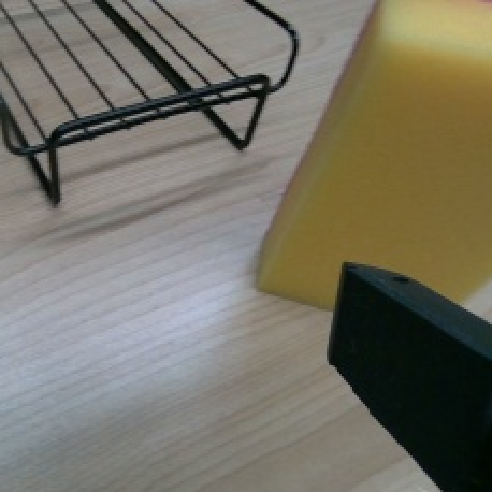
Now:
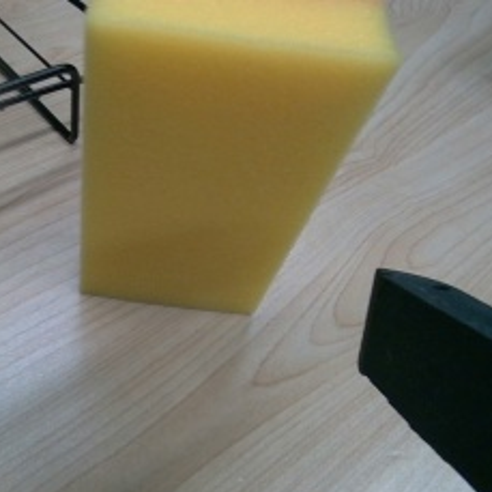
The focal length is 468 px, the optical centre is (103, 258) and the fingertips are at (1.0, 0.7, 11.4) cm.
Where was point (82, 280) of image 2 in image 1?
[259, 277]
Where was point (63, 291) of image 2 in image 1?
[240, 285]
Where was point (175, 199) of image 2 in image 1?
[397, 210]
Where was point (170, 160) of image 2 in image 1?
[409, 172]
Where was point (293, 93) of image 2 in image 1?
out of view
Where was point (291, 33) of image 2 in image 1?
out of view
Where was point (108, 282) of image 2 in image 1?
[290, 282]
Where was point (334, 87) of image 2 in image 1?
out of view
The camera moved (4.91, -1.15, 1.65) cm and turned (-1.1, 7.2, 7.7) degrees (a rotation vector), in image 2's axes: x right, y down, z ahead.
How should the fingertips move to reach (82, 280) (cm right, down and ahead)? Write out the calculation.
Match in image 1: (259, 277)
Lens distortion: small
Without the rotation = (259, 277) rotated by (1.1, -7.2, -7.7) degrees = (197, 251)
Disparity in x = 197 − 82 = 115 px
Pixels from centre = 197 − 103 = 94 px
Depth = (focal length × move right − pixels from centre × move ahead) / disparity = (468 × 4.91 − 94 × 1.65) / 115 = (2297.88 − 155.1) / 115 = 2142.78 / 115 = 18.6 cm
Right of the camera = (x − centre x) × depth / focal length = (82 − 103) × 18.6 / 468 = -0.8 cm
Down from the camera = (y − centre y) × depth / focal length = (280 − 258) × 18.6 / 468 = 0.9 cm
Offset = (right, down, depth) − fingertips = (-0.8, 0.9, 18.6) − (1.0, 0.7, 11.4) = (-1.8, 0.2, 7.2) cm
Is that point where the fingertips would close? no
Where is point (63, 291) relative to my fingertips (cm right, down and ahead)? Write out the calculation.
Match in image 1: (240, 285)
Lens distortion: small
Without the rotation = (240, 285) rotated by (1.1, -7.2, -7.7) degrees = (180, 261)
Disparity in x = 180 − 63 = 117 px
Pixels from centre = 180 − 103 = 77 px
Depth = (focal length × move right − pixels from centre × move ahead) / disparity = (468 × 4.91 − 77 × 1.65) / 117 = (2297.88 − 127.05) / 117 = 2170.83 / 117 = 18.6 cm
Right of the camera = (x − centre x) × depth / focal length = (63 − 103) × 18.6 / 468 = -1.6 cm
Down from the camera = (y − centre y) × depth / focal length = (291 − 258) × 18.6 / 468 = 1.3 cm
Offset = (right, down, depth) − fingertips = (-1.6, 1.3, 18.6) − (1.0, 0.7, 11.4) = (-2.6, 0.6, 7.2) cm
Is that point where the fingertips would close? no
